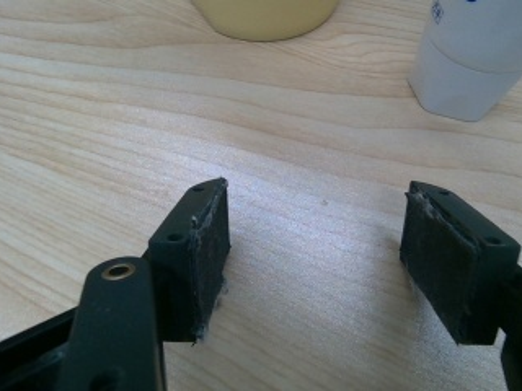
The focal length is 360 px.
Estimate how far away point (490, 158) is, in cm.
12.6
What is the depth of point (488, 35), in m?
0.101
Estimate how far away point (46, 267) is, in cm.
10.5
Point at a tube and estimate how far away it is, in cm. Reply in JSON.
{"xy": [488, 51], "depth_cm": 10.5}
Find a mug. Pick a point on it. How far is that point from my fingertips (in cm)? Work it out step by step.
Where the fingertips would meet: at (316, 215), depth ≈ 11.2 cm
Mug: at (266, 18), depth ≈ 14.3 cm
Forward = object depth - fingertip depth = 14.3 - 11.2 = 3.1 cm
Right of the fingertips ≈ -1.7 cm
Down from the fingertips ≈ -7.8 cm
Total distance = √(forward² + right² + down²) = √(3.1² + (-1.7)² + (-7.8)²) = 8.6 cm
